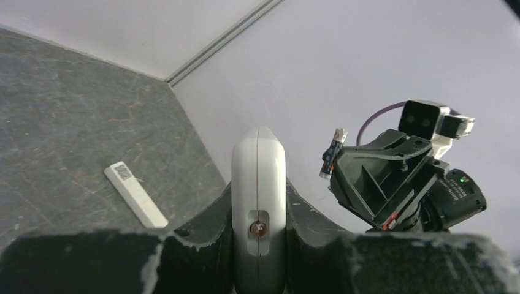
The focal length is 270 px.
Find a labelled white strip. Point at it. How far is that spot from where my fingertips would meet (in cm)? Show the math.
Where the fingertips would meet: pixel (260, 180), depth: about 14.9 cm
Labelled white strip: pixel (134, 194), depth: about 47.8 cm
Forward = object depth - fingertip depth = 47.8 - 14.9 = 32.9 cm
Right of the fingertips: about -23.3 cm
Down from the fingertips: about 6.6 cm
Distance = sqrt(forward^2 + right^2 + down^2) = sqrt(32.9^2 + (-23.3)^2 + 6.6^2) = 40.9 cm
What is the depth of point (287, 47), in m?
0.85
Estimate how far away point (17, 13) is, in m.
0.48
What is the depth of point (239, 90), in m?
0.89
